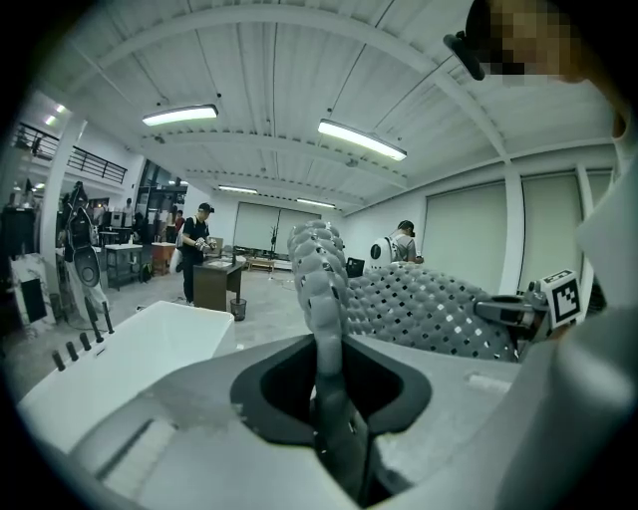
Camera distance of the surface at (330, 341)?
9.0 centimeters
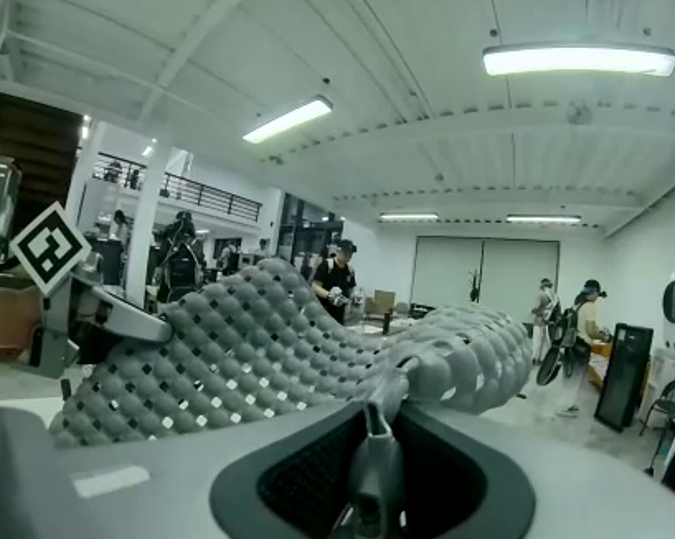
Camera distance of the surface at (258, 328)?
30.9 centimeters
